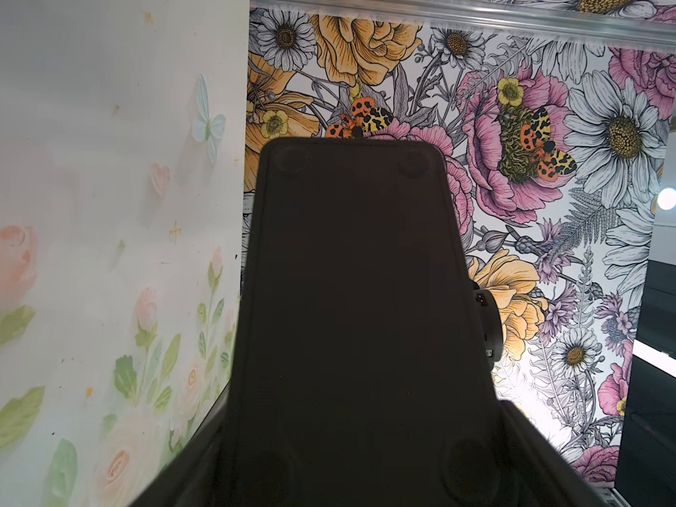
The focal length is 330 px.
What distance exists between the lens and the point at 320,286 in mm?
92

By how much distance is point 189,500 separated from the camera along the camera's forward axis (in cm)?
6.9

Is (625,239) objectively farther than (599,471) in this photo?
No

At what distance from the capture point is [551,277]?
73.8cm

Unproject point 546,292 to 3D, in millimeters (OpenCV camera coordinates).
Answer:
(497, 87, 743)

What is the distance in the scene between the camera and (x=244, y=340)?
8.7 centimetres

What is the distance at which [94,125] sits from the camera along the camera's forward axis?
28.1 centimetres

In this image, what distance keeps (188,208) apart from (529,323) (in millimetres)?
748

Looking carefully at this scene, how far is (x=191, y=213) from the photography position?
459 mm

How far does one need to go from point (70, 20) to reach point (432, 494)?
1.133 ft

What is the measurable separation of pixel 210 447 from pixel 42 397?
25.6 centimetres

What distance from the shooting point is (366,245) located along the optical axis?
96 mm

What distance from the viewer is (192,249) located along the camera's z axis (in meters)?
0.473

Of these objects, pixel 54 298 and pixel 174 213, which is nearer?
pixel 54 298

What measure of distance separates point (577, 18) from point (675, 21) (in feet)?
0.702

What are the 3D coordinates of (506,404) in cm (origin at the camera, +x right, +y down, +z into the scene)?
(4.7, 3.9, 9.0)

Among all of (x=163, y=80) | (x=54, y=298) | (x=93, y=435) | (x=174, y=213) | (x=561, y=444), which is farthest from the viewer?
(x=561, y=444)

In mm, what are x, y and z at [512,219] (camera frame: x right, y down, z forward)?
(406, -73, 724)

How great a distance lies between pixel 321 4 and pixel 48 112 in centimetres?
59.3

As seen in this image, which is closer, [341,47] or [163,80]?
[163,80]

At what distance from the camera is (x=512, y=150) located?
2.308ft

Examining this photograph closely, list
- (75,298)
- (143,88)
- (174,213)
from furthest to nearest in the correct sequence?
(174,213)
(143,88)
(75,298)

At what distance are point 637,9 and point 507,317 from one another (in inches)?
26.17
